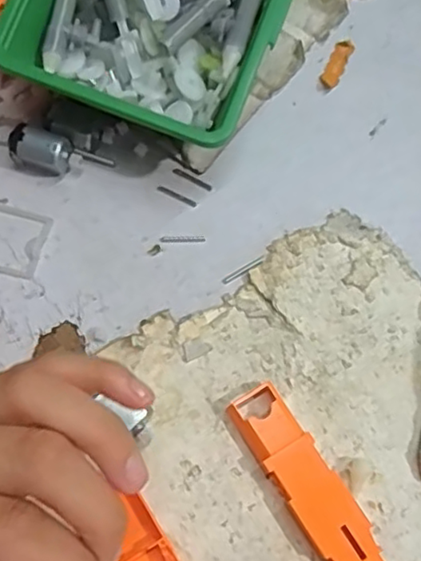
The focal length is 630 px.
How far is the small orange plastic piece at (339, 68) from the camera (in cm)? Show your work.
Opposite edges: (348, 40), (324, 89)
Physical size ≈ 2.8 cm
Size in pixels = sqrt((348 - 324)^2 + (89 - 40)^2) = 55 px
Distance = focal length * physical size / size in pixels = 630 * 2.8 / 55 = 32.1 cm
